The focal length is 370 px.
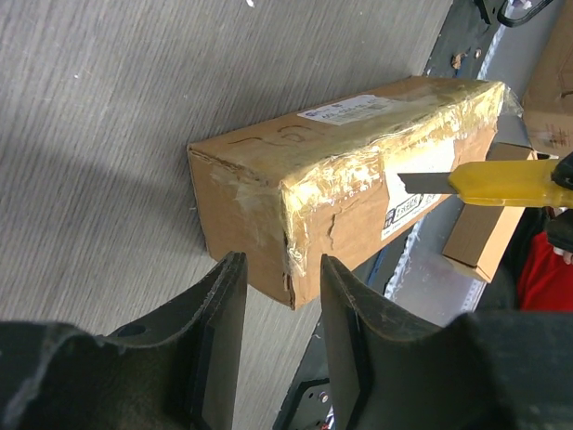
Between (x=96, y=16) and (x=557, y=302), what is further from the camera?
(x=557, y=302)

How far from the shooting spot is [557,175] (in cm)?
9.9

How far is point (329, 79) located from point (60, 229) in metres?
0.18

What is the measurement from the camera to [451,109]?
22.7 centimetres

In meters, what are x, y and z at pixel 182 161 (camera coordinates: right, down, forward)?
(-0.055, -0.028, 0.193)

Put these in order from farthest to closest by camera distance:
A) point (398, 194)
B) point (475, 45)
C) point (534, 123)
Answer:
point (534, 123), point (475, 45), point (398, 194)

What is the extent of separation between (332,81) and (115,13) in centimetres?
14.4

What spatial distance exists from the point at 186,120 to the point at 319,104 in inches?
3.95

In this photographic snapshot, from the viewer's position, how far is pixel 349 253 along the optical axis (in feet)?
0.63

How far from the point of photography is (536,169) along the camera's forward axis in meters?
0.11

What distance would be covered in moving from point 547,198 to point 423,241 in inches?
14.20

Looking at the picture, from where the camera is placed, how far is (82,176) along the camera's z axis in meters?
0.16

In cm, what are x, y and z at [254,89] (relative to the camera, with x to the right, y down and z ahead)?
(-1.8, -7.2, 21.0)

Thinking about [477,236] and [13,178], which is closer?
[13,178]

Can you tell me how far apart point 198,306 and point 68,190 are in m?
0.11

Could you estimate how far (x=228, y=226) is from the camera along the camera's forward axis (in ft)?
0.61

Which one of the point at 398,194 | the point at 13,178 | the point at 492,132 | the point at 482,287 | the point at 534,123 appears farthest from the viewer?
the point at 482,287

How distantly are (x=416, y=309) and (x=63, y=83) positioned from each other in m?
0.49

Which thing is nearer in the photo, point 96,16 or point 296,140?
point 96,16

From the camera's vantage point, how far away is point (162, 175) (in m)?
0.19

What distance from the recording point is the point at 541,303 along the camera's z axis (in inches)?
36.00

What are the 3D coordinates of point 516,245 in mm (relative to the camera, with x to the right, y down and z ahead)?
(639, 85, 995)

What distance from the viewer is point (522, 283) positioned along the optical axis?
94.4 cm
